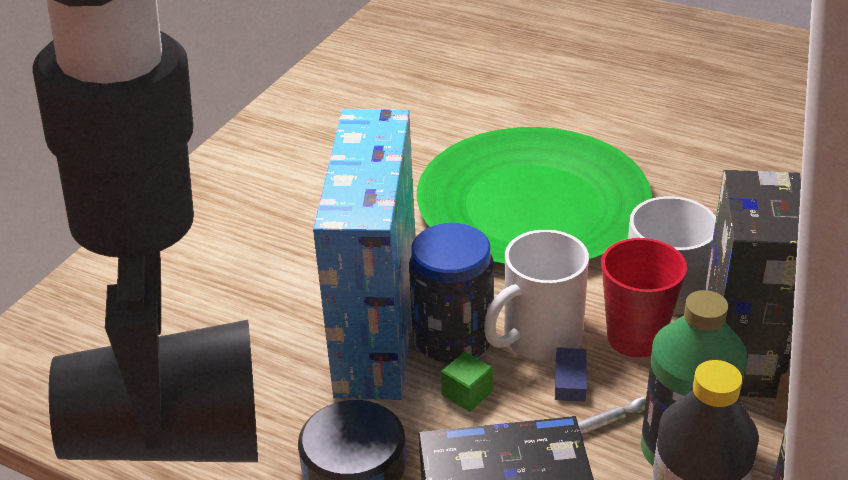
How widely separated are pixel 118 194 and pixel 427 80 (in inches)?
35.69

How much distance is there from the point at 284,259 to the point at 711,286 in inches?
16.32

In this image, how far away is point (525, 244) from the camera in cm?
101.7

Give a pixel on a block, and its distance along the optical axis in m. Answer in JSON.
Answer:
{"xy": [570, 374], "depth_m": 0.982}

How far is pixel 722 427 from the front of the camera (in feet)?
2.480

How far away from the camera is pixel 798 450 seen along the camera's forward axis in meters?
0.651

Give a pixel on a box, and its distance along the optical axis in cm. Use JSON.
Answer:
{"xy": [758, 269], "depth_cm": 88.8}

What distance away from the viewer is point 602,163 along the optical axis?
122.7 cm

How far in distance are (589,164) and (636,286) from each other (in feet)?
0.767

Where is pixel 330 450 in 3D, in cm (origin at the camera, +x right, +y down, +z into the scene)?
(-7.3, 16.4, 89.9)

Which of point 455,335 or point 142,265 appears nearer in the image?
point 142,265

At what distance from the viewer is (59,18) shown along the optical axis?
1.567 feet

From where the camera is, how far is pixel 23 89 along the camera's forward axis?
9.942 ft

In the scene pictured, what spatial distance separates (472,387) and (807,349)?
0.395 metres

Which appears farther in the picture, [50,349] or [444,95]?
[444,95]

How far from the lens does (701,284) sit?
104.6cm

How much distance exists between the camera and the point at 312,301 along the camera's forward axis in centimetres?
108.9

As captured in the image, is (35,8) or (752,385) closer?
(752,385)

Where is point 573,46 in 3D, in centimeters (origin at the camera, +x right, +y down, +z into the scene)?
(18.8, -24.4, 145.1)
